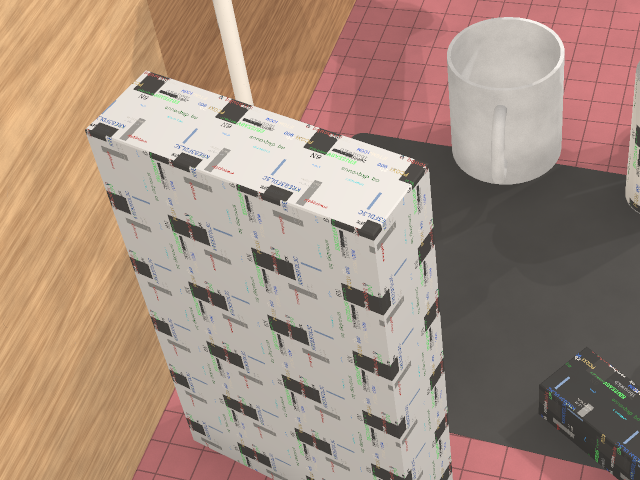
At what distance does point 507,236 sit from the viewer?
0.954 meters

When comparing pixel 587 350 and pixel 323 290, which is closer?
pixel 323 290

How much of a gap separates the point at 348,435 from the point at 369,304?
0.141 m

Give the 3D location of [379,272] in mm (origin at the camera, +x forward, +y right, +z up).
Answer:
(585, 29, -16)

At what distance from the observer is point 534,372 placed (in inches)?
33.97

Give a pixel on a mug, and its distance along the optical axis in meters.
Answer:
(506, 111), 0.930 meters

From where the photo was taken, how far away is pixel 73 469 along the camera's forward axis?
1.357 metres

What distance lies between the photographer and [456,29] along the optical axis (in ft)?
3.743

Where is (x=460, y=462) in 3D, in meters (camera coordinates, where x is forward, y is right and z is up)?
(0.820, 0.095, -0.151)

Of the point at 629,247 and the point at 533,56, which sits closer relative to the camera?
the point at 629,247

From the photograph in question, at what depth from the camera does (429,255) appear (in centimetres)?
63.5

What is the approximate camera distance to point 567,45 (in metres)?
1.105

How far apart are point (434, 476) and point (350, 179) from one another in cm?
25.8

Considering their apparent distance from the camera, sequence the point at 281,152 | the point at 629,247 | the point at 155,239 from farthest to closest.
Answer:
the point at 629,247
the point at 155,239
the point at 281,152

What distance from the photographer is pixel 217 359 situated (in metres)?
0.747

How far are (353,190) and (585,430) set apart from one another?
0.989 ft

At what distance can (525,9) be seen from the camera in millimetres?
1149

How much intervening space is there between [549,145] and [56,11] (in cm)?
51.0
